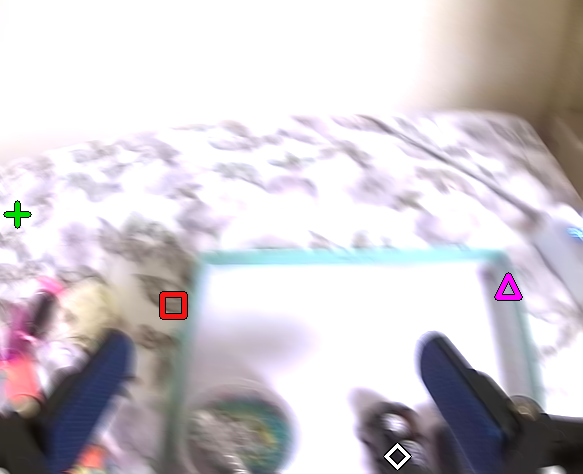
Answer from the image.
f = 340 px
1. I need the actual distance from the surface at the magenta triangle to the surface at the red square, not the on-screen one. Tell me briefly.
Roughly 25.6 centimetres in a straight line.
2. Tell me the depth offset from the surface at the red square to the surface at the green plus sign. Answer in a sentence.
Depth difference is 9.5 centimetres.
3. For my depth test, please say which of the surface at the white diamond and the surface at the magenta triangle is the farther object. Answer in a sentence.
My answer is the surface at the magenta triangle.
